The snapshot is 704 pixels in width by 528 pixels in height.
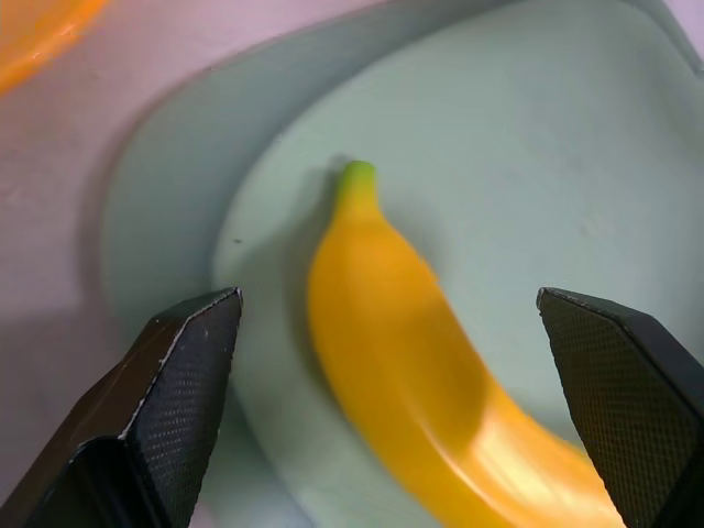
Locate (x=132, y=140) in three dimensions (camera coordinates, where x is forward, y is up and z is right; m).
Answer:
(0.105, 0.031, -0.054)

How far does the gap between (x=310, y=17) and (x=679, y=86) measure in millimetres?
219

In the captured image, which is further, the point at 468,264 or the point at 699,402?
the point at 468,264

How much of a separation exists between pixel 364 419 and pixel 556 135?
0.469 ft

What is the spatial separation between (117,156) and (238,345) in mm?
54

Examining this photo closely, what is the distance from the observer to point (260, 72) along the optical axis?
4.83 inches

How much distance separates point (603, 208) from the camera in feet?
0.588

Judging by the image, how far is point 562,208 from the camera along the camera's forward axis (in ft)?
0.547

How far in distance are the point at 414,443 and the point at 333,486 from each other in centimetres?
2.6

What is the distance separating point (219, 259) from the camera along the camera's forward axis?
0.345 feet

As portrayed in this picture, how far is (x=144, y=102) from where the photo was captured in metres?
0.109

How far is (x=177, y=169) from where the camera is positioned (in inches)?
4.20

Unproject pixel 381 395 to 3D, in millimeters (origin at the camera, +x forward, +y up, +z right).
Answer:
(93, -28, 6)

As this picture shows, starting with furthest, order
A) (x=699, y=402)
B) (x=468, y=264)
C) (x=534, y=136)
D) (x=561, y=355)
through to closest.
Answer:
1. (x=534, y=136)
2. (x=468, y=264)
3. (x=561, y=355)
4. (x=699, y=402)

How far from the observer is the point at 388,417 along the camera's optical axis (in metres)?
0.093

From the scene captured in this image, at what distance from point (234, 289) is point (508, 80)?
138mm

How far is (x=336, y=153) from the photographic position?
4.94 inches

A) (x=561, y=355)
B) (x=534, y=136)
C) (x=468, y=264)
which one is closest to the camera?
(x=561, y=355)

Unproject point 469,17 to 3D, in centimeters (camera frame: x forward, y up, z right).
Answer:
(16.7, 9.8, 4.6)

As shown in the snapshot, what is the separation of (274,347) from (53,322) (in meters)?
0.048

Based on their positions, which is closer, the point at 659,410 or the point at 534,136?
the point at 659,410

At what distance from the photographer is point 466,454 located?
0.302 feet
